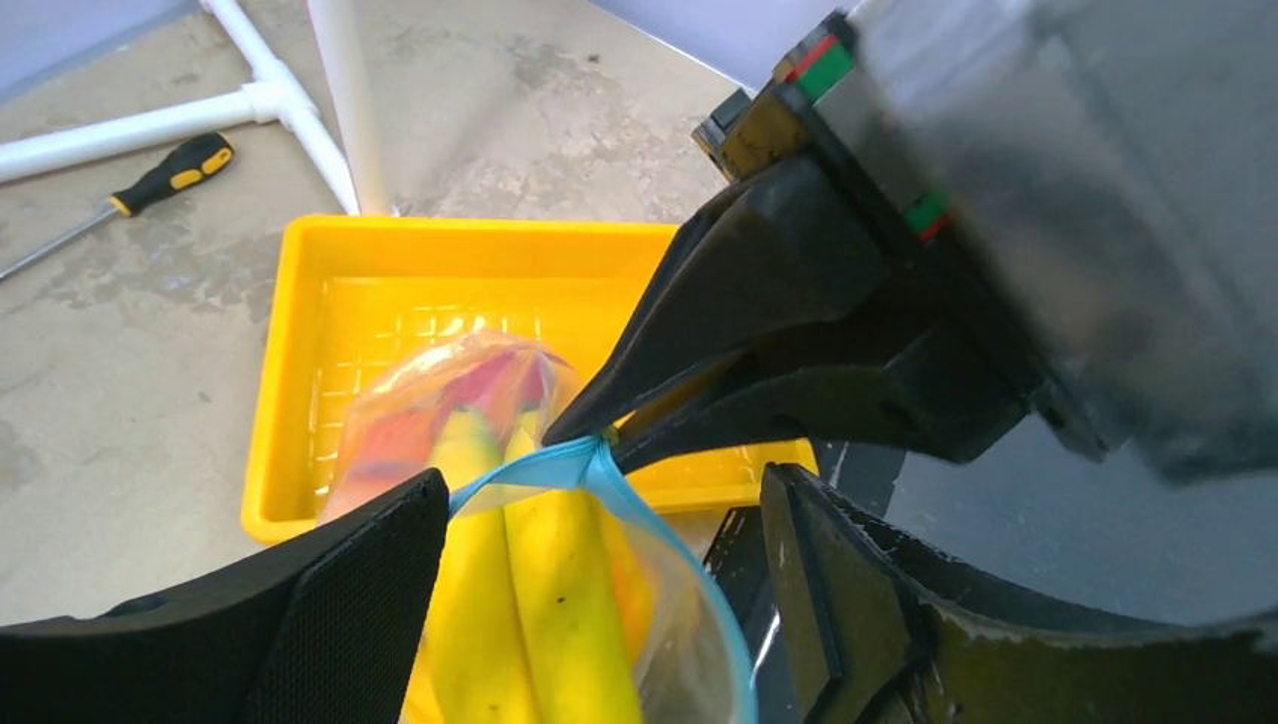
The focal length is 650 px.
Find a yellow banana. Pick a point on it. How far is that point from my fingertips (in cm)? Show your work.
Where the fingertips would meet: at (614, 474), depth ≈ 14.8 cm
Yellow banana: at (570, 617), depth ≈ 21.3 cm
Ahead = object depth − fingertip depth = 21.3 − 14.8 = 6.5 cm
Right of the fingertips ≈ -1.8 cm
Down from the fingertips ≈ 5.8 cm
Distance = √(ahead² + right² + down²) = √(6.5² + (-1.8)² + 5.8²) = 8.9 cm
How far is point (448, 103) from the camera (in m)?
0.659
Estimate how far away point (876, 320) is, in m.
0.098
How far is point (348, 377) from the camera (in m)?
0.492
